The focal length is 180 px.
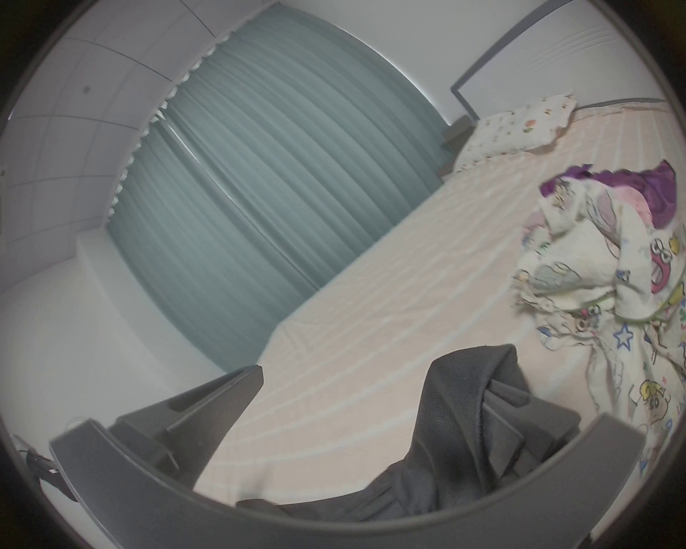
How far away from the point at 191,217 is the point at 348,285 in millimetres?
1548

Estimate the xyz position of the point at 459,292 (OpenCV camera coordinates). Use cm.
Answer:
(21.8, 3.3, 31.1)

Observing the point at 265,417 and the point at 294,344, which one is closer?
the point at 265,417

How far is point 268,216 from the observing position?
1336 millimetres

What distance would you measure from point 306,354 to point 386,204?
117.1 centimetres

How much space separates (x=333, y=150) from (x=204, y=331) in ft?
7.093

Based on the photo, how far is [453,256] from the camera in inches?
15.96

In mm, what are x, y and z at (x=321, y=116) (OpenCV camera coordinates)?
(-157, -1167, 1103)

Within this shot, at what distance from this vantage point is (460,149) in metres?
1.095

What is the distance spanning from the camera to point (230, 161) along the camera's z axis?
118.6cm

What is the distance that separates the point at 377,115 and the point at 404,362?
1578 mm

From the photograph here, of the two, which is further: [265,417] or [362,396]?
[265,417]

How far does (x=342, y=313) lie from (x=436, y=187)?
1.290 m

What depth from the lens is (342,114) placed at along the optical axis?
1.100 metres

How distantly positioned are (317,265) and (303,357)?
3.116 feet

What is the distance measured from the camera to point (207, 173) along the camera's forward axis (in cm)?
120.0

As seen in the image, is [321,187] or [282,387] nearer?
[282,387]

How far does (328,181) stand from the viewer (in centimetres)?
126.1

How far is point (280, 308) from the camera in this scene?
1.590m

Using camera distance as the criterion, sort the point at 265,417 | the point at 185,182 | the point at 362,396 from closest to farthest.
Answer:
1. the point at 362,396
2. the point at 265,417
3. the point at 185,182

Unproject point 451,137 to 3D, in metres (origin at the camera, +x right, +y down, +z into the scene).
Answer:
(0.816, -1.031, 1.062)

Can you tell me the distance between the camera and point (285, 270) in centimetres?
147.4

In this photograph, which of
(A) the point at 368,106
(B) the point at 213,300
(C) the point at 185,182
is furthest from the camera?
(B) the point at 213,300
